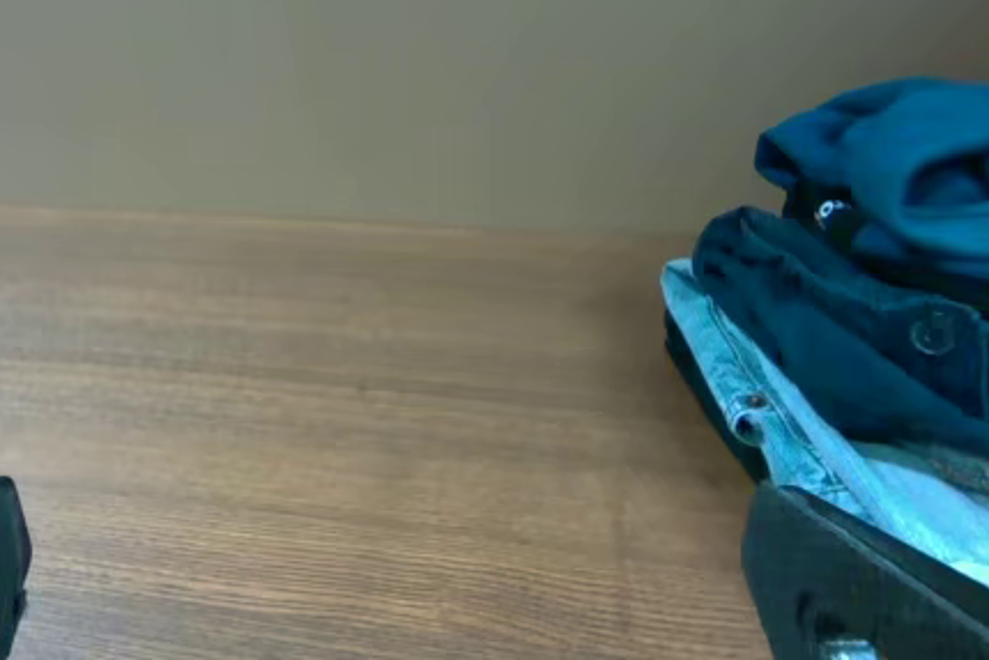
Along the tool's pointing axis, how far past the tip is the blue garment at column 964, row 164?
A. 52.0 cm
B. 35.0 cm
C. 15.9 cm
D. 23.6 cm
D
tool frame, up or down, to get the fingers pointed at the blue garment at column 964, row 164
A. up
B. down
B
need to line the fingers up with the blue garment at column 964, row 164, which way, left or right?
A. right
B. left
A
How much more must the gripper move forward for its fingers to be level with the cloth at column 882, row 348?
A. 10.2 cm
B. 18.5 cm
B
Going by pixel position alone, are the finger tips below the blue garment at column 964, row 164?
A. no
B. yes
B
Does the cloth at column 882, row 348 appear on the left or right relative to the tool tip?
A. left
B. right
B
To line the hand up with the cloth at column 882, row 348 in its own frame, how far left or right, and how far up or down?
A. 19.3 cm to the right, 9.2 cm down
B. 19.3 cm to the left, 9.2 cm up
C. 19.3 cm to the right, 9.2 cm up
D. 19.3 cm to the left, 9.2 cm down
A
